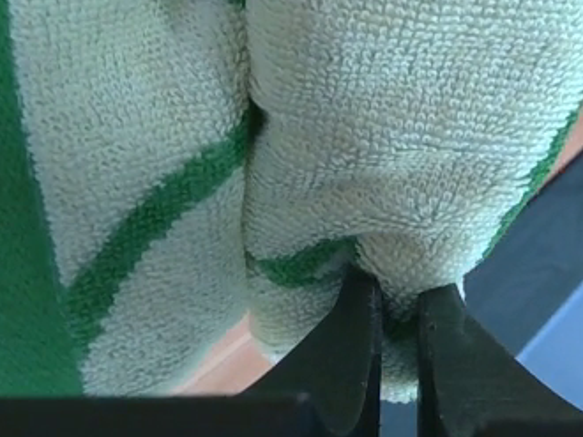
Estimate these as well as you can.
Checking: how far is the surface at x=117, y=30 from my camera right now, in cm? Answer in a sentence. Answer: The camera is separated from the surface at x=117, y=30 by 10.2cm.
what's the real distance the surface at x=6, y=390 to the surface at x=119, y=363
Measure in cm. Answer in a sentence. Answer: The distance of the surface at x=6, y=390 from the surface at x=119, y=363 is about 1.7cm.
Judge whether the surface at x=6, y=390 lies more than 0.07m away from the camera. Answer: Yes
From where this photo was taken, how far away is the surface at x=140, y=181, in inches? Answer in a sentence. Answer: The surface at x=140, y=181 sits 4.4in from the camera.
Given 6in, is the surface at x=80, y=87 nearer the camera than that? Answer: Yes
